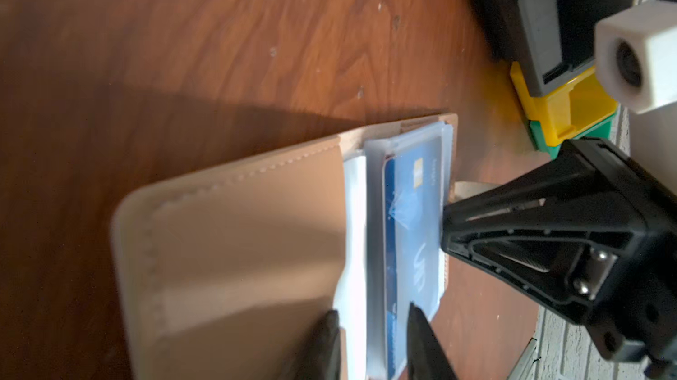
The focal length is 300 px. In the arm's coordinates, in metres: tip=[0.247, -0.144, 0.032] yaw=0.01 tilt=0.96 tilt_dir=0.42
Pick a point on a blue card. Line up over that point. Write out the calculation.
Blue card: pixel (409, 205)
Where the gripper would land: (342, 308)
Error right in the image: about 0.036 m
Error up in the image: about 0.025 m
Image right, in the arm's axes = (cos(yaw), sin(yaw)) = (cos(0.01), sin(0.01)) = (1.000, 0.010)
Image up, in the arm's axes = (-sin(yaw), cos(yaw)) = (-0.010, 1.000)
Move = error right * image right + error up * image up = 0.036 * (1.000, 0.010) + 0.025 * (-0.010, 1.000) = (0.036, 0.025) m
New position = tip + move = (0.247, -0.144) + (0.036, 0.025) = (0.283, -0.119) m
Distance to move = sqrt(0.036^2 + 0.025^2) = 0.044 m
Already lined up (within 0.02 m)? 0.044 >= 0.02, so no
